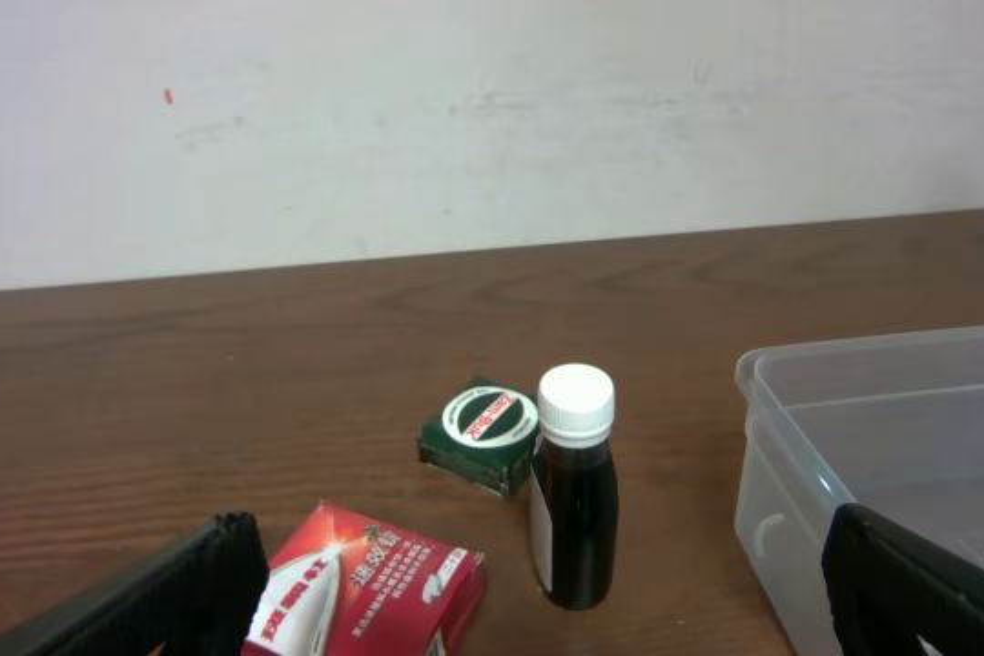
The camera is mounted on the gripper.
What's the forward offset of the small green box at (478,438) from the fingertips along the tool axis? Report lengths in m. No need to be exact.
0.20m
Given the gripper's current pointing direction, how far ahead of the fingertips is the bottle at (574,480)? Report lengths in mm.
114mm
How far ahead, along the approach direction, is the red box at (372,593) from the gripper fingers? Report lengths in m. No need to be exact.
0.10m
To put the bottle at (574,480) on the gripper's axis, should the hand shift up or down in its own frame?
down
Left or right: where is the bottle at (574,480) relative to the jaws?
right
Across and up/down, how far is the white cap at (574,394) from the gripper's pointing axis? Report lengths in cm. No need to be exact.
2cm to the right / 5cm down
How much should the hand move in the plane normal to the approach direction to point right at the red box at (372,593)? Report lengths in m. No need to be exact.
0.06m to the left / 0.13m down
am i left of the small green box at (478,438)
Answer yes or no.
no
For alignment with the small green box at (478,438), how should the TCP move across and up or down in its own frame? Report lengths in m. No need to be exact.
0.03m to the left / 0.13m down
